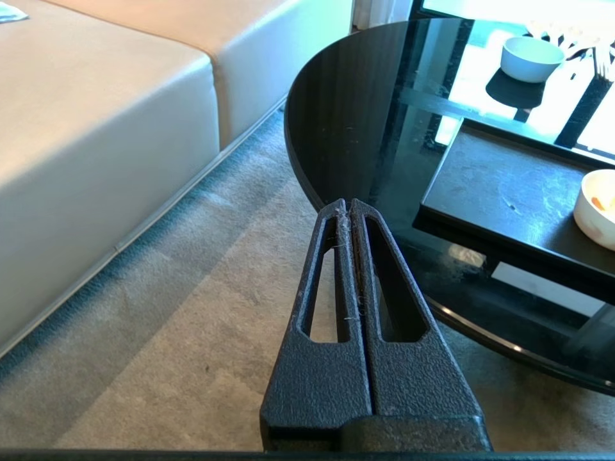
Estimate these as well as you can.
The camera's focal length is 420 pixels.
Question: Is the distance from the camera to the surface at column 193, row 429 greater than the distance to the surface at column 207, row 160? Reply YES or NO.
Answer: NO

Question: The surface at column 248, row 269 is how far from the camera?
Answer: 1.030 metres.

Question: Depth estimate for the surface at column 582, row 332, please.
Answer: Estimated at 0.442 metres.

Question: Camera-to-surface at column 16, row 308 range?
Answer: The surface at column 16, row 308 sits about 0.690 metres away.

